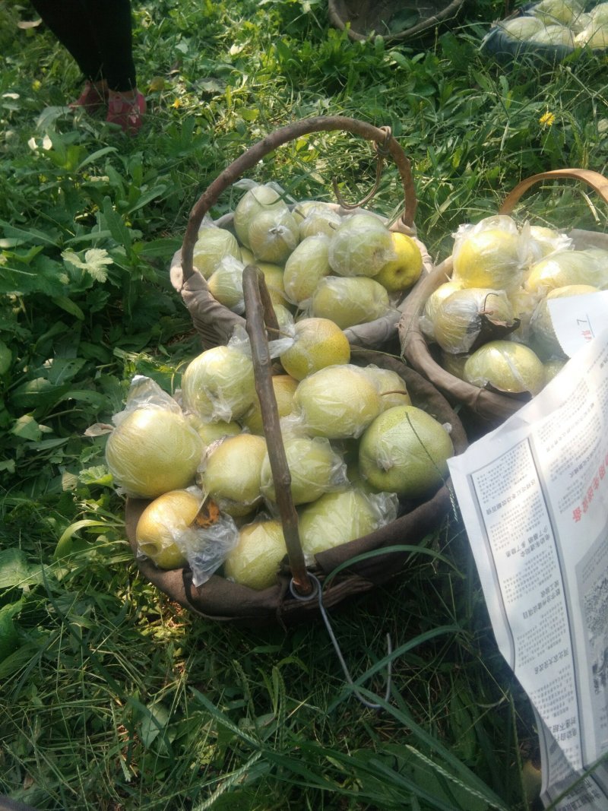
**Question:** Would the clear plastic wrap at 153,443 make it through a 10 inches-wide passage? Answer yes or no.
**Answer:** yes

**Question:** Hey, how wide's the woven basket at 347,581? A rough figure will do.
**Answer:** 13 inches

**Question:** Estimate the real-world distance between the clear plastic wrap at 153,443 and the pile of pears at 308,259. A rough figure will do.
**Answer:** 14 inches

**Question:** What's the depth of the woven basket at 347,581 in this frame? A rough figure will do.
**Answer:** 38 inches

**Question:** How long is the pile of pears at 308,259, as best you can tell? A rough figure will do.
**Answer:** 12 inches

